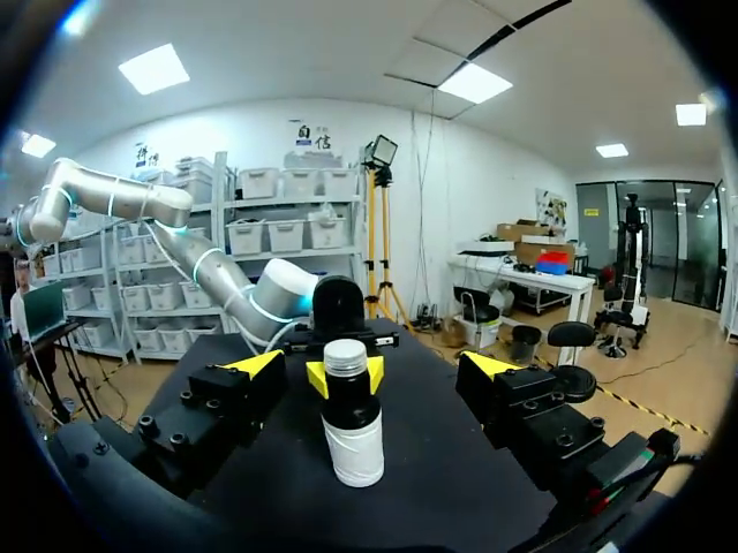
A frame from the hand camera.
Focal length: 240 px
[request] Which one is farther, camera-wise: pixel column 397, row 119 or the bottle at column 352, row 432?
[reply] The more distant is pixel column 397, row 119.
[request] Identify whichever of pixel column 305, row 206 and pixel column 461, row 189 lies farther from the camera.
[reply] Pixel column 461, row 189, by depth.
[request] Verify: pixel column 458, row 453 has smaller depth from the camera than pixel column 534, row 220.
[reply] Yep.
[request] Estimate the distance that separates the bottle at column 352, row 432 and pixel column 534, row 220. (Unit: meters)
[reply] That's roughly 4.04 metres.
